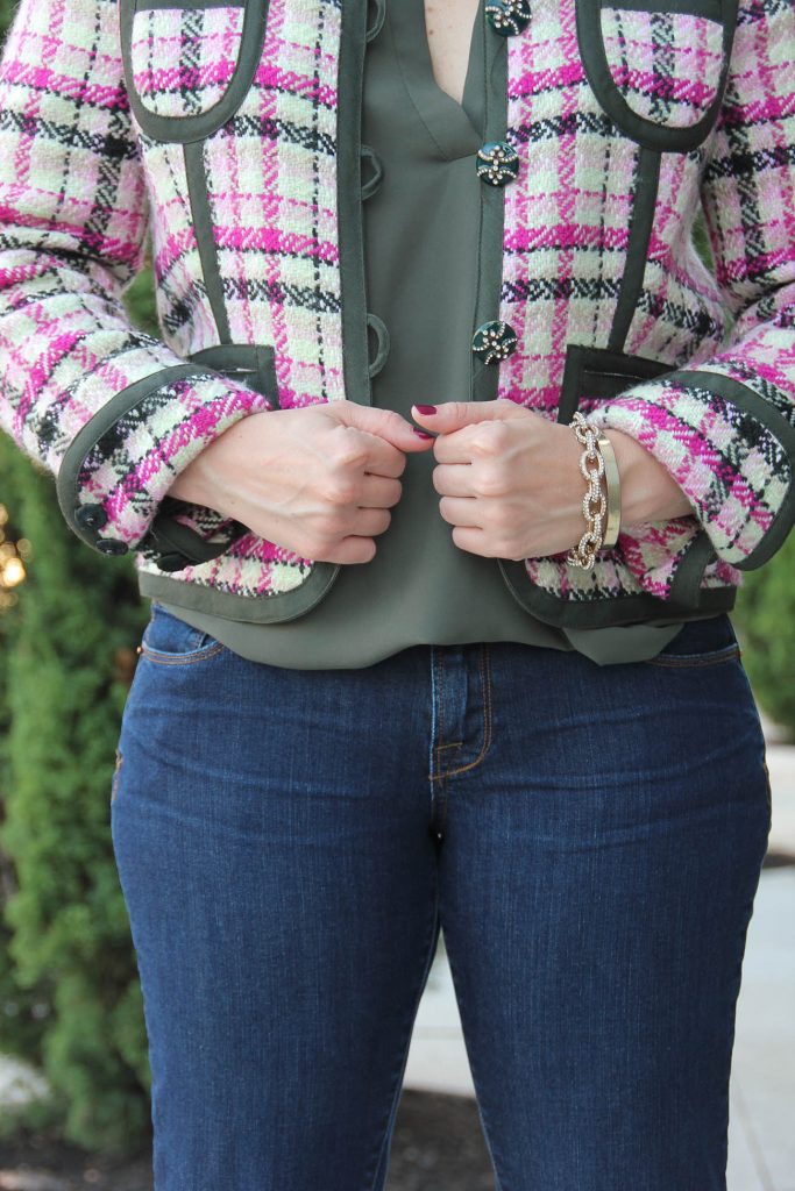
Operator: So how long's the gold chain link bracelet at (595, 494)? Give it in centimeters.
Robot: 7.7
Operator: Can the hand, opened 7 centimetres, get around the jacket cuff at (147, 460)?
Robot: No.
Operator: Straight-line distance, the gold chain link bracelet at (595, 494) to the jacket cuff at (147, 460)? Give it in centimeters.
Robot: 25.0
